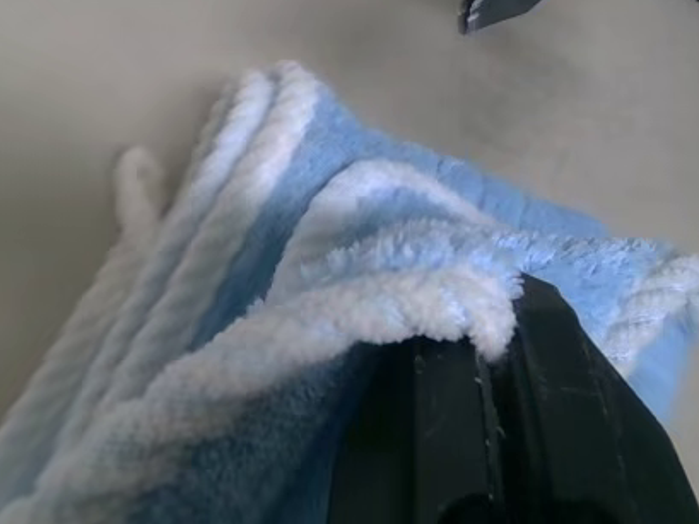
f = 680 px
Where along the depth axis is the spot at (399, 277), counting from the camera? About 2.8 in.
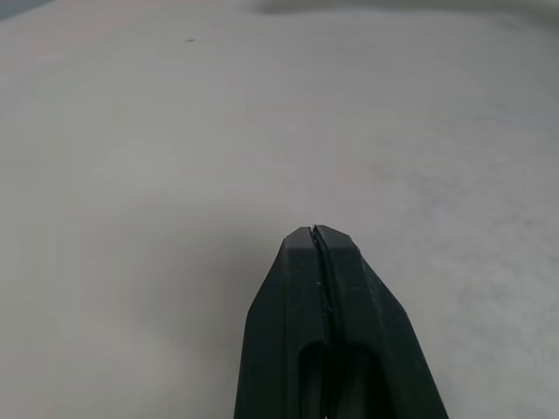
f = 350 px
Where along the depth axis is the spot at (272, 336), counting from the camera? About 2.4 in.
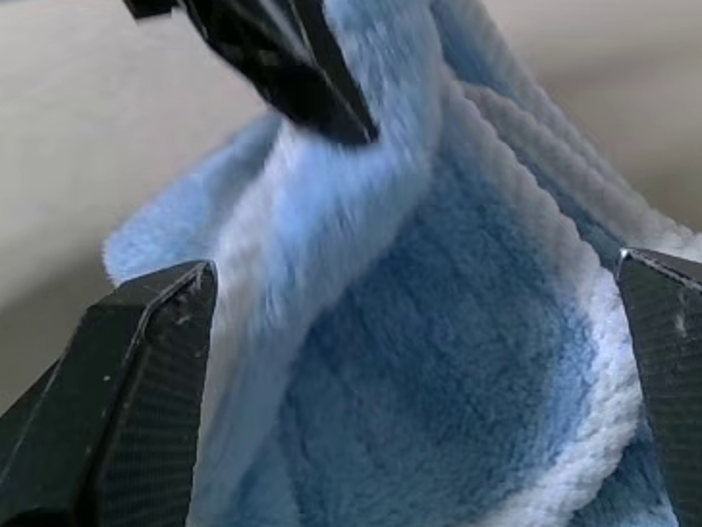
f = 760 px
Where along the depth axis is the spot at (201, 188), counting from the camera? About 6.7 in.
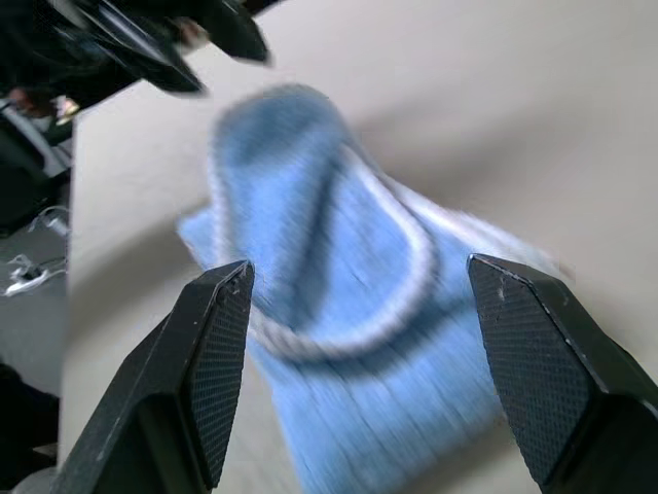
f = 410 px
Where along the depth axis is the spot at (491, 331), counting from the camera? About 3.6 in.
